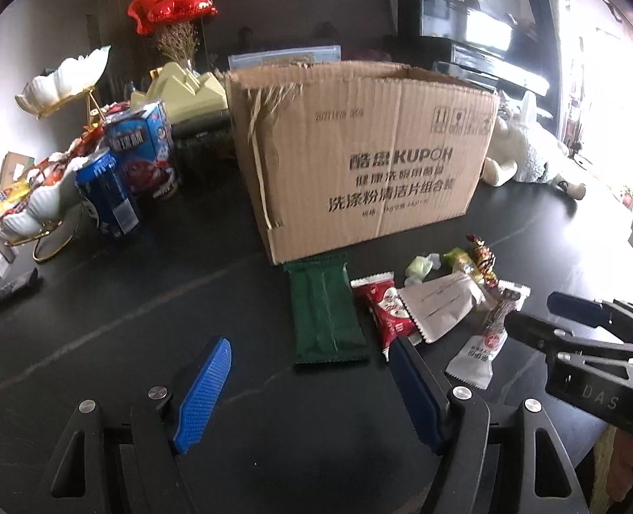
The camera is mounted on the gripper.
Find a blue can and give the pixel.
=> 107,192
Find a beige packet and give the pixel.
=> 438,307
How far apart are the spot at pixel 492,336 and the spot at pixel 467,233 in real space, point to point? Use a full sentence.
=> The distance from the spot at pixel 492,336 to the spot at pixel 467,233 is 13.8 centimeters.
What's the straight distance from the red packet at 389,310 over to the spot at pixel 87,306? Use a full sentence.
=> The distance separating the red packet at 389,310 and the spot at pixel 87,306 is roughly 29.3 centimeters.
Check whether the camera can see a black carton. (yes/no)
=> no
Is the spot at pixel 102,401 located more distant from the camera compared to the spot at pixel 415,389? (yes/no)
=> yes
